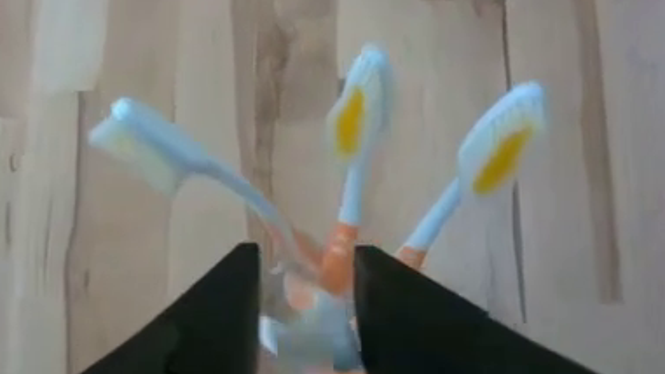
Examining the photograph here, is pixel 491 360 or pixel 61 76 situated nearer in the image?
pixel 491 360

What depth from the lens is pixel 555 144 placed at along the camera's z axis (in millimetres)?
296

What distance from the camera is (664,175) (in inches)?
11.52

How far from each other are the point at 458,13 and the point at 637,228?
0.449 feet

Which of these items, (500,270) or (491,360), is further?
(500,270)

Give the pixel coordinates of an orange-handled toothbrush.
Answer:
(349,180)

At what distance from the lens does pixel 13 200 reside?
0.29 meters

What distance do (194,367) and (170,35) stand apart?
0.914 feet

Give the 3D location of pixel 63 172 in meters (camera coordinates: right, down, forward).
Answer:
(-0.149, -0.008, 0.296)

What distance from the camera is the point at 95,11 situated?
1.019 ft

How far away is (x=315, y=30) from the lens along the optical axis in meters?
0.31

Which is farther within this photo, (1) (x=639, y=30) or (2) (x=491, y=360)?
(1) (x=639, y=30)

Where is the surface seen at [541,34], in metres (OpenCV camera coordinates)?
(0.106, -0.079, 0.305)

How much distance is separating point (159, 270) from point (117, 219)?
0.04 m

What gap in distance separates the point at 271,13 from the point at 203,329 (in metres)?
0.27

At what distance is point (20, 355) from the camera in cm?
28.1

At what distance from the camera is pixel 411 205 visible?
11.47 inches

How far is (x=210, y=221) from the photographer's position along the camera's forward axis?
291 millimetres
